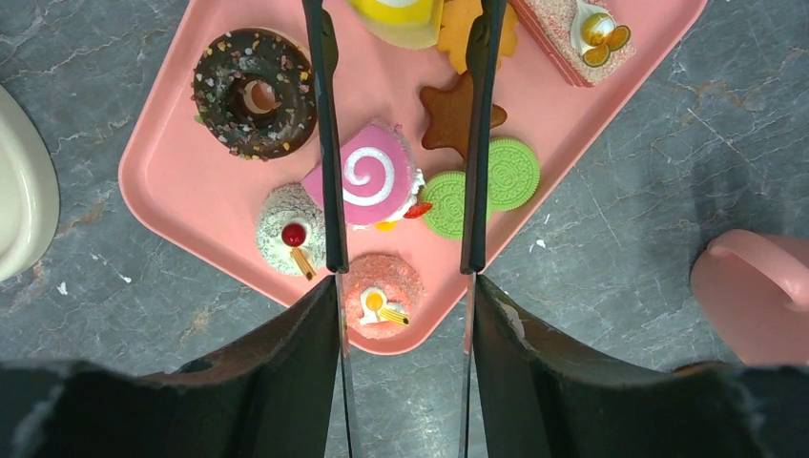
Ignoring sideways offset, the chocolate donut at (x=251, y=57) is ahead of the fingertips along the tool axis by 11.4cm.
Measured from the fingertips, the pink swirl pastry at (x=383, y=180) is 8.5cm away.
Taken left-right from the claw, the pink tray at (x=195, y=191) is located 13.3cm to the left.
In this image, the depth of the small brown pastry at (x=447, y=104) is roughly 22.9cm.
The straight-line distance between the gripper tips and the yellow pastry at (x=456, y=26) is 14.0cm.
